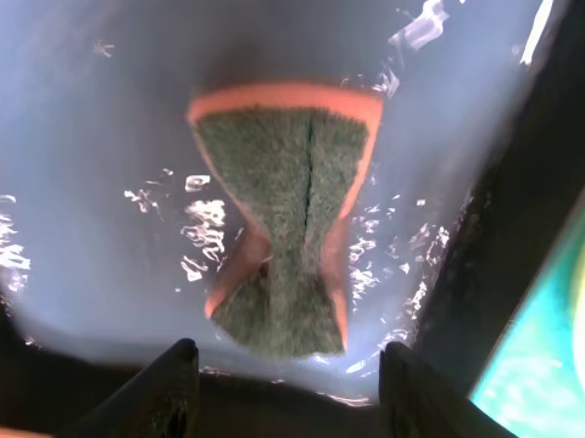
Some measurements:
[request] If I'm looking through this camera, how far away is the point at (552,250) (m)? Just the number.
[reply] 0.104
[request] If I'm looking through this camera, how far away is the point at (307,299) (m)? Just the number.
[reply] 0.128
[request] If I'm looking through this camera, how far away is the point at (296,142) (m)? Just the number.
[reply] 0.103
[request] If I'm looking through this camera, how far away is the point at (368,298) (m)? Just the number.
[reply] 0.157
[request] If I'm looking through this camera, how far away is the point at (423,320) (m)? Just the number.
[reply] 0.159
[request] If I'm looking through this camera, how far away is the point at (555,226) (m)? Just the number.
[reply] 0.104
